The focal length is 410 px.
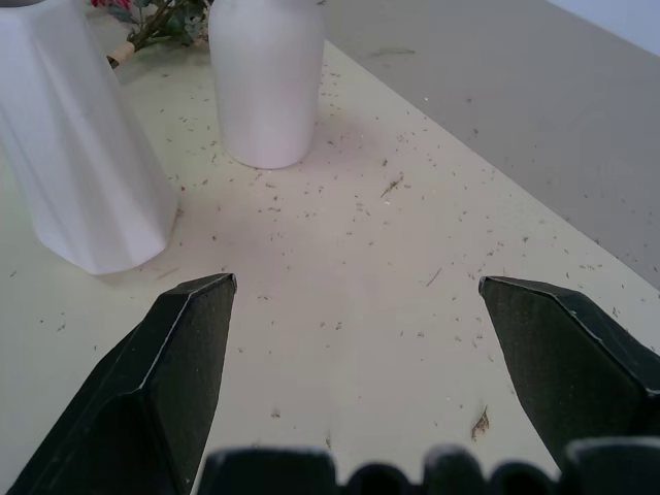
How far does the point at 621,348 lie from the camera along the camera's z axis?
0.211 ft

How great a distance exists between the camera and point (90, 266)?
237 millimetres

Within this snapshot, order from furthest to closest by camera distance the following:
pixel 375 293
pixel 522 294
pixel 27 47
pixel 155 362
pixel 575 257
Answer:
1. pixel 575 257
2. pixel 375 293
3. pixel 27 47
4. pixel 522 294
5. pixel 155 362

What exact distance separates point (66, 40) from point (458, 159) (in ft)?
1.03

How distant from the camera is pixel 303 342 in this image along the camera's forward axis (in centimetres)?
24.2

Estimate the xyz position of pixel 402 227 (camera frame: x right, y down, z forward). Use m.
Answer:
(0.060, -0.015, 0.314)

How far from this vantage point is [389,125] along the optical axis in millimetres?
391

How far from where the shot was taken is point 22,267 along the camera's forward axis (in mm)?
244

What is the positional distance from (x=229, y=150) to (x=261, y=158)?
0.097ft

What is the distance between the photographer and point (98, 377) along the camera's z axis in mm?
60

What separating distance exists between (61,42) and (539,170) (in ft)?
1.26

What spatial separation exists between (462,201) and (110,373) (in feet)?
1.06

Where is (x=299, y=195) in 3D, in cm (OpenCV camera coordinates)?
(-2.0, -4.0, 31.7)

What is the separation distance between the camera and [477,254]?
308mm

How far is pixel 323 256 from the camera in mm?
285

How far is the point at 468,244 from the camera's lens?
0.31 meters

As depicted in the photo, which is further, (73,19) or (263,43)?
(263,43)

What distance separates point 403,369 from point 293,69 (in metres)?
0.20

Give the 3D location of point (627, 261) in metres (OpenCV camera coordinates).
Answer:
(0.246, 0.012, 0.327)

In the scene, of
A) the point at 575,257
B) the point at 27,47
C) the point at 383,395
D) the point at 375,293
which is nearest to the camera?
the point at 27,47

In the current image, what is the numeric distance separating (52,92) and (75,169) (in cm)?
3.8

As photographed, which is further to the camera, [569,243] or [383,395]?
[569,243]

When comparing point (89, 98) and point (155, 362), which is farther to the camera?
point (89, 98)
